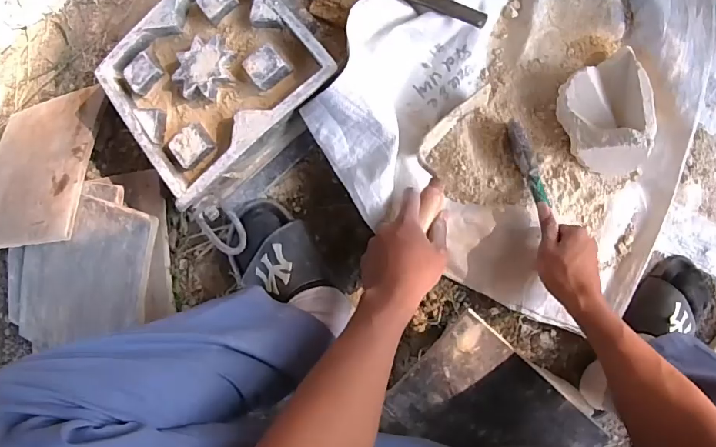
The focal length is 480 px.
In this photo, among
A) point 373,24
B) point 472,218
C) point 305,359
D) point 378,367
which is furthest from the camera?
point 472,218

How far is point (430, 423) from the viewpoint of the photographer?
50.0 cm

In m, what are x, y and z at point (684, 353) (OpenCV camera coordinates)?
(0.405, 0.158, 0.474)

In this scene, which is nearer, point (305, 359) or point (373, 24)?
point (305, 359)

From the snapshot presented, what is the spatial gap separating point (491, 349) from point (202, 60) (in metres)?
0.459

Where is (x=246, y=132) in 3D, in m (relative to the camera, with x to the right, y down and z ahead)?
(-0.122, -0.099, 0.498)

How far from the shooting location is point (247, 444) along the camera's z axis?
0.342m

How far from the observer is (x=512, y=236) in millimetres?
582

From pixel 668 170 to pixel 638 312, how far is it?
8.11 inches

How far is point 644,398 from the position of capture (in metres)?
0.354

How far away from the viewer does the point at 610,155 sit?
1.698 ft

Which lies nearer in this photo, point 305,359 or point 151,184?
point 305,359

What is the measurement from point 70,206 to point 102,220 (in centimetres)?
5.2

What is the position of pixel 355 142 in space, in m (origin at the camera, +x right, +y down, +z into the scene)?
(-0.004, -0.093, 0.542)

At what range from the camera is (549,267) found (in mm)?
490

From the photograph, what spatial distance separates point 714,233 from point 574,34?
0.359m

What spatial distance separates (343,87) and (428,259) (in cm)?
20.4

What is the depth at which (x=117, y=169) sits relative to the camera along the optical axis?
654mm

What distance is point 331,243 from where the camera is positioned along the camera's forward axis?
2.062 feet

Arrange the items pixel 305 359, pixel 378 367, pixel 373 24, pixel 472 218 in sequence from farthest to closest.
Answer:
pixel 472 218 > pixel 373 24 > pixel 305 359 > pixel 378 367

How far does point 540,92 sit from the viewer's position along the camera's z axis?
23.28 inches

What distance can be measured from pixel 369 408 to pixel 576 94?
0.440 metres
